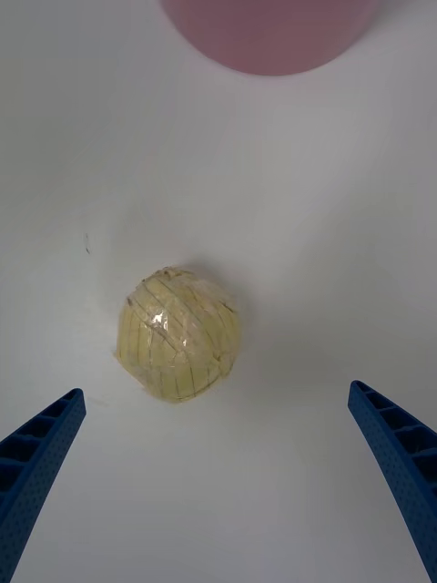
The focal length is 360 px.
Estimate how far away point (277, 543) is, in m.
0.226
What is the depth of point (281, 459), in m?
0.226
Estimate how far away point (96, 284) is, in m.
0.225
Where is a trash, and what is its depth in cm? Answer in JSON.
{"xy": [178, 334], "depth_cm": 16.6}
